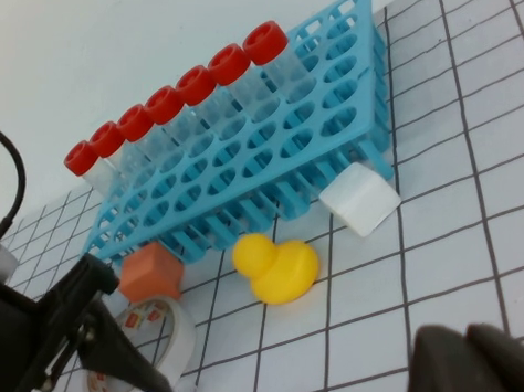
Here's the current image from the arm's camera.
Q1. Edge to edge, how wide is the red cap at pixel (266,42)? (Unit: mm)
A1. 27 millimetres

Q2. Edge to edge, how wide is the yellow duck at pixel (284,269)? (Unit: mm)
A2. 49 millimetres

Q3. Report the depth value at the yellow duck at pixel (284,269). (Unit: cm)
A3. 39.4 centimetres

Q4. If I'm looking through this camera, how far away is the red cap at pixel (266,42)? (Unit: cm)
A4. 43.8 centimetres

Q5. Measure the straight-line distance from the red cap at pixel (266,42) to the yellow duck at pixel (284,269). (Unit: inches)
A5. 5.9 inches

